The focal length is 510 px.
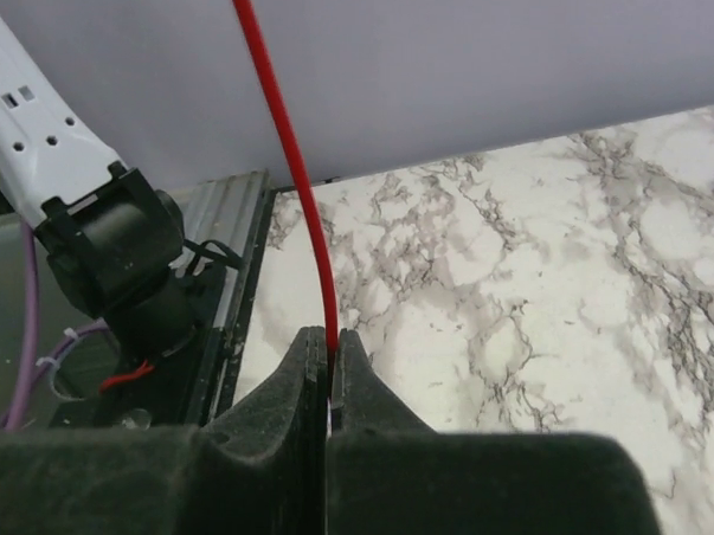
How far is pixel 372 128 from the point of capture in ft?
2.035

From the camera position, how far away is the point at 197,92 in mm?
594

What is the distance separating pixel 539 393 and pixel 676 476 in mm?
82

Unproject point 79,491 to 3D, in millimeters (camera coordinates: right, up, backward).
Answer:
(-17, -14, -31)

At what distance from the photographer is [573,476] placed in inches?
1.25

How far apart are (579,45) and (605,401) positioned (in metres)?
0.428

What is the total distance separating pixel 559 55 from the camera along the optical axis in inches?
22.55

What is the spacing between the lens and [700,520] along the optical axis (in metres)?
0.244

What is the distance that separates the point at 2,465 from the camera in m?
0.032

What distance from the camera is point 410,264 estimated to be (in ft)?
1.470

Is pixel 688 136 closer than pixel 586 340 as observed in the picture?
No

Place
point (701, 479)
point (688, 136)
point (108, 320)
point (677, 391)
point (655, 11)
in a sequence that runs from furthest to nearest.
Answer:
1. point (655, 11)
2. point (688, 136)
3. point (108, 320)
4. point (677, 391)
5. point (701, 479)

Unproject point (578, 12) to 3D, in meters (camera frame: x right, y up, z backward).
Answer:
(0.235, 0.271, -0.547)

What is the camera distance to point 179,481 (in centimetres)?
3.2

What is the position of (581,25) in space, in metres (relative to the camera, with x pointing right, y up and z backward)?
(0.242, 0.261, -0.554)

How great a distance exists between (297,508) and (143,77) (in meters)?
0.622

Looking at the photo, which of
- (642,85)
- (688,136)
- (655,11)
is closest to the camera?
(688,136)

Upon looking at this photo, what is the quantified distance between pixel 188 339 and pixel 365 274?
0.157 m

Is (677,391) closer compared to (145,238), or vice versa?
(677,391)

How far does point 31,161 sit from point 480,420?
0.315 m

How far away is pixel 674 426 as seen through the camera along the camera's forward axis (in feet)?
0.929

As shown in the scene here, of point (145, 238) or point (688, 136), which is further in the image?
point (688, 136)

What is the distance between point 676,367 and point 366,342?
20.2 cm
